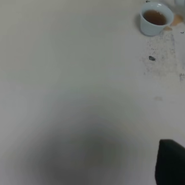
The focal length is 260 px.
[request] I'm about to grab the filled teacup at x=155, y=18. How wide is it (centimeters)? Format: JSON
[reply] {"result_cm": 5.7}
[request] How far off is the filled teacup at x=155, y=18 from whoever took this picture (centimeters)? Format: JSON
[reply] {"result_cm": 47.1}
